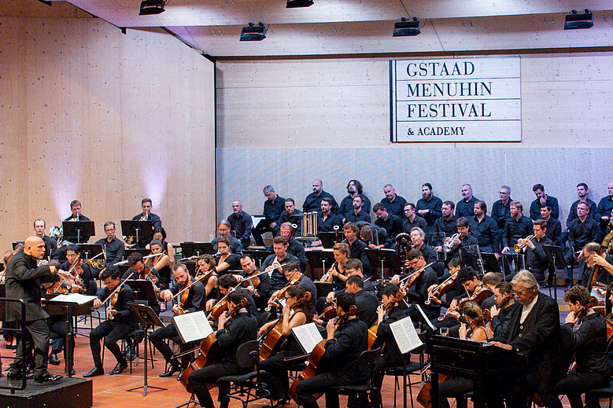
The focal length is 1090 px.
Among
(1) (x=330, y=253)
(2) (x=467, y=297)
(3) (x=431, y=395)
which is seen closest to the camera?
(3) (x=431, y=395)

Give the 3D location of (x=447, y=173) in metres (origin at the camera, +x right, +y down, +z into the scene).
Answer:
(2.68, -0.59, 21.37)

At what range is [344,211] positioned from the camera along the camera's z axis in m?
19.9

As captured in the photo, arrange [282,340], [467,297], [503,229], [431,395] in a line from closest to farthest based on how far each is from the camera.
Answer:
[431,395], [282,340], [467,297], [503,229]

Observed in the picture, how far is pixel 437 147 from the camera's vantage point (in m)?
21.5

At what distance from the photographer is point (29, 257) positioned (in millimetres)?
10501

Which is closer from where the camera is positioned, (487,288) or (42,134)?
(487,288)

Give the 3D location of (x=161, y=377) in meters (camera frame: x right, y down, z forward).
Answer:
(-1.59, 1.91, 11.80)

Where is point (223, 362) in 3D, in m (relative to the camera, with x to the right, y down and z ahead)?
(-0.75, 1.41, 9.66)

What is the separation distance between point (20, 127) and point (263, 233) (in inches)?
184

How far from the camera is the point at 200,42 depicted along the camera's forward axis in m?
21.0

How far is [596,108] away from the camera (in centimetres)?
2095

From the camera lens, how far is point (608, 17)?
19.2 metres

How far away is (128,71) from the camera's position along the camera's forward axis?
19.2m

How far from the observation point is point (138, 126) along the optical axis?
19310mm

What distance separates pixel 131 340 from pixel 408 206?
8.36 m

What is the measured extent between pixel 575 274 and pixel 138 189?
7.62m

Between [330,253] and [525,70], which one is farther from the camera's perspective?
[525,70]

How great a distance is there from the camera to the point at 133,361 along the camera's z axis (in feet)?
42.9

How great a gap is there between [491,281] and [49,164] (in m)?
10.6

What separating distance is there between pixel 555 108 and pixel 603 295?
35.2ft

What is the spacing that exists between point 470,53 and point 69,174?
321 inches

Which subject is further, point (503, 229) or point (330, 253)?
point (503, 229)
